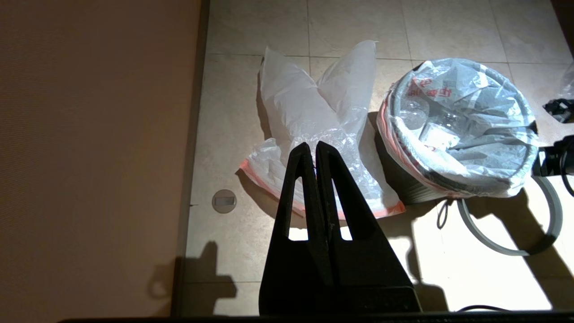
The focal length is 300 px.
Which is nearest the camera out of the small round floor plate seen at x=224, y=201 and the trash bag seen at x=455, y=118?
the trash bag
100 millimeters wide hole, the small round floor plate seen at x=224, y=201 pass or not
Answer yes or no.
yes
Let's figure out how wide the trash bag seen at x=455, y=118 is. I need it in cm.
about 26.5 centimeters
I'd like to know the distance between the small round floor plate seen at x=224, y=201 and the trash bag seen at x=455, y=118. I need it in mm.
about 579 millimeters
